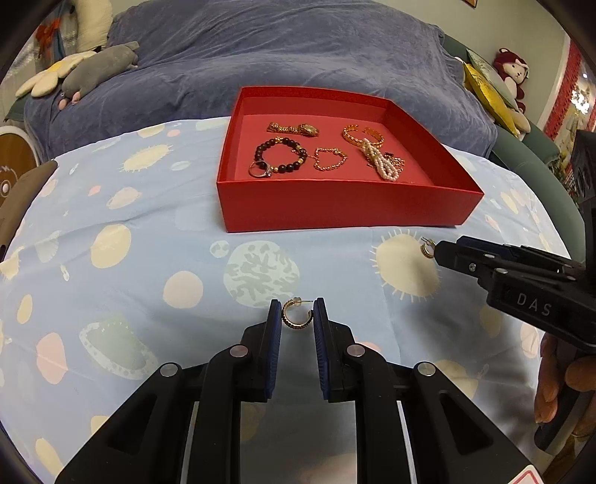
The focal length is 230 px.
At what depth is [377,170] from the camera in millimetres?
242

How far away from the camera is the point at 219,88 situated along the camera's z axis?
1.825ft

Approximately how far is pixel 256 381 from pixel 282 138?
0.854 ft

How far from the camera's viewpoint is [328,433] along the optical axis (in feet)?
0.327

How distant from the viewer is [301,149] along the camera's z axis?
0.798ft

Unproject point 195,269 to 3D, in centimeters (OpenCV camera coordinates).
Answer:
(-7.3, 1.3, 15.1)

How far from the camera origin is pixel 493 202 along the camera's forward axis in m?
0.269

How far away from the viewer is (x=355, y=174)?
237mm

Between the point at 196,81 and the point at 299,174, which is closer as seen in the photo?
the point at 299,174

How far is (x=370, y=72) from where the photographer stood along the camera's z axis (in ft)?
2.272

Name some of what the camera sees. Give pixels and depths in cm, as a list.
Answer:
- loose earring (427, 248): 18.9 cm
- blue planet-print tablecloth (112, 261): 14.2 cm
- red box (346, 212): 17.2 cm

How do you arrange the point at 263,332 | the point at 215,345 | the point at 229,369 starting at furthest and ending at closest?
the point at 215,345 > the point at 263,332 > the point at 229,369

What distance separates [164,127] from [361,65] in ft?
2.928

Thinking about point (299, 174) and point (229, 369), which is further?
point (299, 174)

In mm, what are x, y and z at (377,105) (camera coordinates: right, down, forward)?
(129, -239, 309)

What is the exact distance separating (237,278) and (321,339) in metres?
0.083

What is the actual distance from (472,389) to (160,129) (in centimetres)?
47.2

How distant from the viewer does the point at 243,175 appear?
0.214 metres
